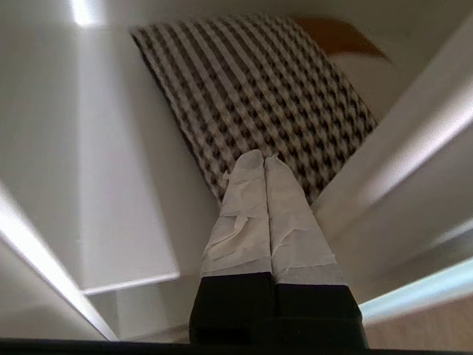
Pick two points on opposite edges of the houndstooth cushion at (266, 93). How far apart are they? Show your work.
Actual span ≈ 26.2 cm
Opposite edges: (183, 136), (330, 61)
Apparent span = √((330 − 183)² + (136 − 61)²) = 165 px
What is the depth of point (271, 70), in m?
0.494
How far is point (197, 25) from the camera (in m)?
0.588
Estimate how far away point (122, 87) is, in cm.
56.6
